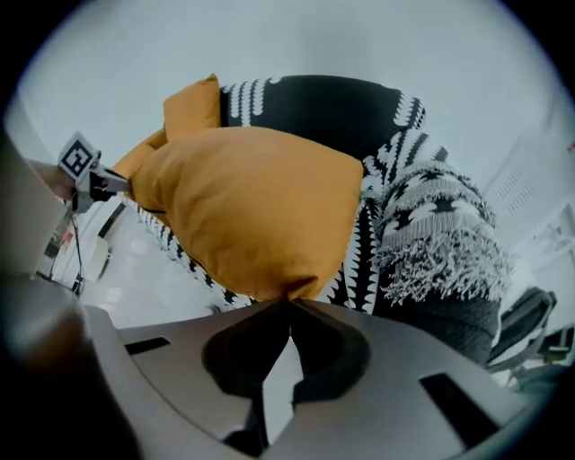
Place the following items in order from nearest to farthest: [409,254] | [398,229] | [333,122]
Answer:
[409,254], [398,229], [333,122]

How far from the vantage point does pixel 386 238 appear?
0.192 meters

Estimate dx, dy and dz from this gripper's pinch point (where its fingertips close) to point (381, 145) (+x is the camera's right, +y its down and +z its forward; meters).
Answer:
(0.294, -0.329, 0.233)

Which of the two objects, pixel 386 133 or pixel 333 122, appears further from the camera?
pixel 333 122

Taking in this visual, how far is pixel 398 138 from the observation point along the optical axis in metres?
0.281

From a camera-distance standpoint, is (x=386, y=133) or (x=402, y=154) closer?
(x=402, y=154)

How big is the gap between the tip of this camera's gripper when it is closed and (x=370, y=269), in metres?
0.172

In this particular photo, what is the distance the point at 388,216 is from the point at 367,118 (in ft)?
1.127

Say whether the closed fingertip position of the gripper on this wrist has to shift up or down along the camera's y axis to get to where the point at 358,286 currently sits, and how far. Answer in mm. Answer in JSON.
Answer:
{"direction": "down", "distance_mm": 34}

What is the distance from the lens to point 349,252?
24.1 centimetres

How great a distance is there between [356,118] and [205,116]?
0.588m

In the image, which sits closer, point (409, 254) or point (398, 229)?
point (409, 254)

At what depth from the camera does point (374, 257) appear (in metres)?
0.207

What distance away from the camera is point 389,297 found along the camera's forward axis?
143 mm

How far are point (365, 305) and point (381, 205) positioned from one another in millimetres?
236

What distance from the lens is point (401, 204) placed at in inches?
7.11

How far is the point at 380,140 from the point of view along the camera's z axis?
0.333 meters

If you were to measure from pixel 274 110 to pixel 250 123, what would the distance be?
0.437 ft

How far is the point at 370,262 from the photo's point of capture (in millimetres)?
211

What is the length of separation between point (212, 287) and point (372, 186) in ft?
1.607

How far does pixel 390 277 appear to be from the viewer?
0.504ft

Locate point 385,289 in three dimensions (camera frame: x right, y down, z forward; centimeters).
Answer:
(12.8, 7.8, 15.4)

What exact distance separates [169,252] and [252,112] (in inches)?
23.56

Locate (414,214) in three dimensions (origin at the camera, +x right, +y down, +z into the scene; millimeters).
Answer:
(172, -25, 149)

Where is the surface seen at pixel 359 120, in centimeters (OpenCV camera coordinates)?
(21.5, -34.6, 32.5)

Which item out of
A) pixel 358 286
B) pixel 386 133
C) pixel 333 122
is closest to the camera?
pixel 358 286
